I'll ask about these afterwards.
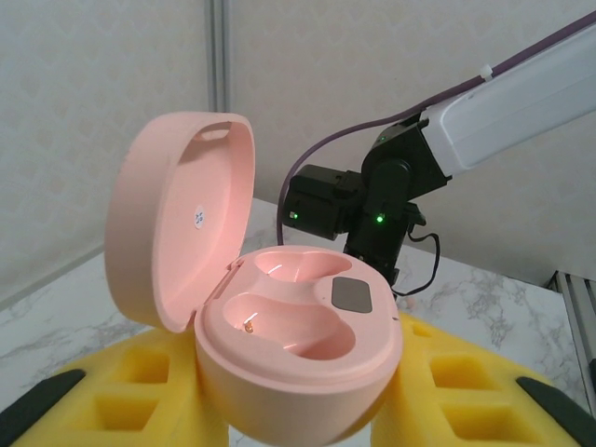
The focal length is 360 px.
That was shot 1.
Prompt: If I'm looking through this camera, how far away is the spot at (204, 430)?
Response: around 6.9 cm

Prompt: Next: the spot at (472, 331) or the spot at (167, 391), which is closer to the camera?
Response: the spot at (167, 391)

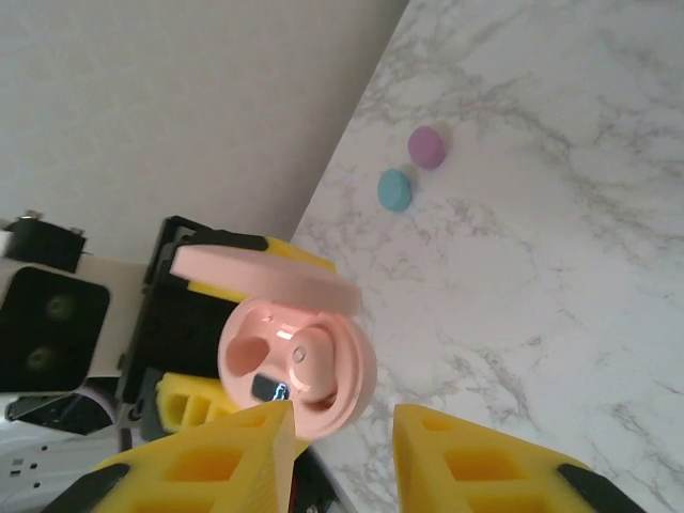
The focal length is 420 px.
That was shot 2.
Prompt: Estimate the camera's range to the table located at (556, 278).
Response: around 39.6 cm

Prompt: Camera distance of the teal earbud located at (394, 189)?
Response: around 55.8 cm

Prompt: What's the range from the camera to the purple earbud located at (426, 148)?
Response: around 53.8 cm

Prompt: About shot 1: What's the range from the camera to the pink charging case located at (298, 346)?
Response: around 7.6 cm

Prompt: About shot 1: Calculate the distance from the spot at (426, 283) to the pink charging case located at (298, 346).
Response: around 55.7 cm

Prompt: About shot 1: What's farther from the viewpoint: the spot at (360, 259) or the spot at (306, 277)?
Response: the spot at (360, 259)

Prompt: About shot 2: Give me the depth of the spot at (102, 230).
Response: around 63.4 cm

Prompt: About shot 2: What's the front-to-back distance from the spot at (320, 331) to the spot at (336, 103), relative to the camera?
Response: around 65.4 cm

